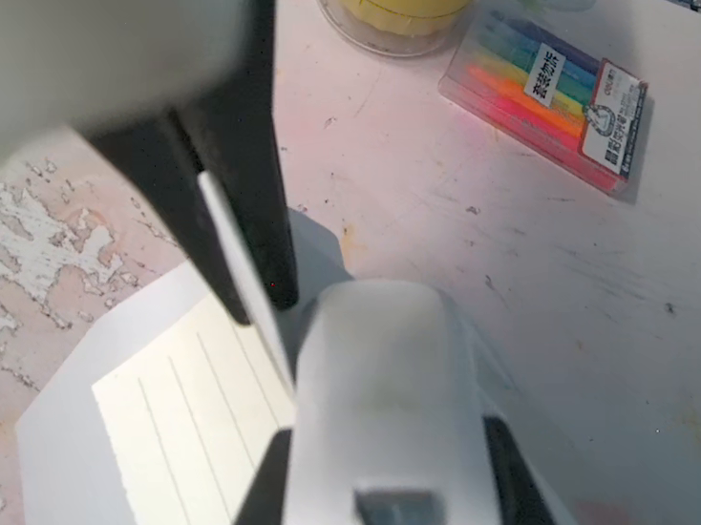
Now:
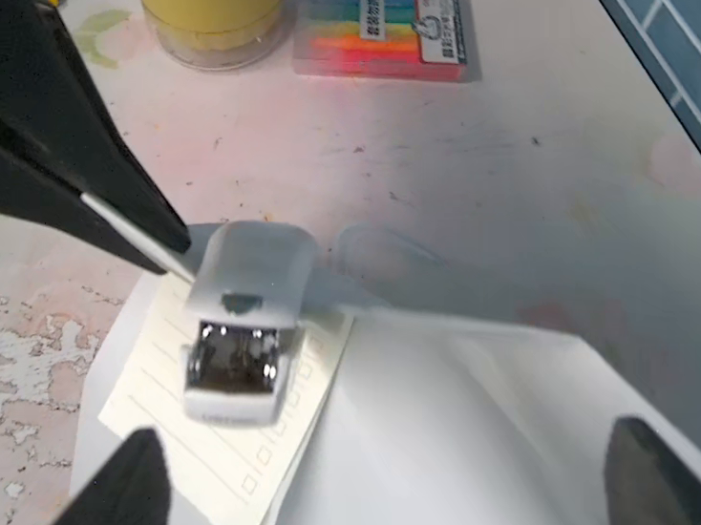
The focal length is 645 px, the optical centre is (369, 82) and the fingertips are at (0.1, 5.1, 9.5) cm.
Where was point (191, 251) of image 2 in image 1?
[295, 310]
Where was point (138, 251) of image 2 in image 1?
[231, 281]
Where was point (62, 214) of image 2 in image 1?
[166, 188]
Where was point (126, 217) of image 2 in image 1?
[239, 228]
